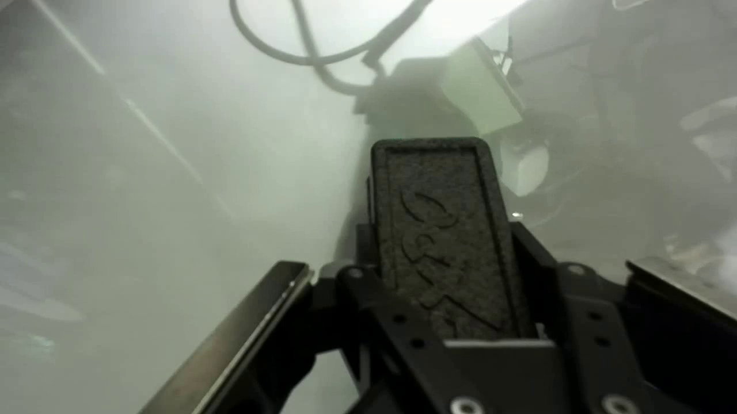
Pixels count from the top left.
Between pixel column 592, row 272 and the dark grey oblong eraser at column 437, row 230, the object deeper in the scene is the dark grey oblong eraser at column 437, row 230.
The depth of pixel column 492, row 356 is 9 centimetres.
In the comparison between pixel column 646, row 286 and pixel column 433, row 260, the closer to the camera is pixel column 646, row 286.
